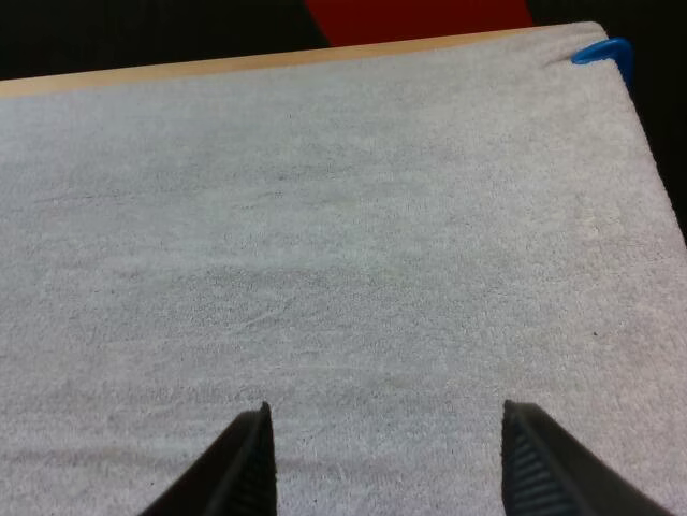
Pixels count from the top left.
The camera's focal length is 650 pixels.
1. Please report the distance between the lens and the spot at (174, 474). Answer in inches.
The spot at (174, 474) lies at roughly 14.2 inches from the camera.
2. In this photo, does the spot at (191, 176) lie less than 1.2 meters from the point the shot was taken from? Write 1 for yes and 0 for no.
1
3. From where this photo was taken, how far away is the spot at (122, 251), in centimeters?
The z-distance from the camera to the spot at (122, 251) is 50.7 centimeters.
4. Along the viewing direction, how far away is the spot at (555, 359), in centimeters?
In this image, the depth of the spot at (555, 359) is roughly 37.8 centimeters.
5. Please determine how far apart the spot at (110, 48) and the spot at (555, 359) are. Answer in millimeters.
Measured in 3D, the distance from the spot at (110, 48) to the spot at (555, 359) is 761 millimeters.
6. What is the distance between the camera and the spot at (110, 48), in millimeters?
The spot at (110, 48) has a depth from the camera of 890 millimeters.
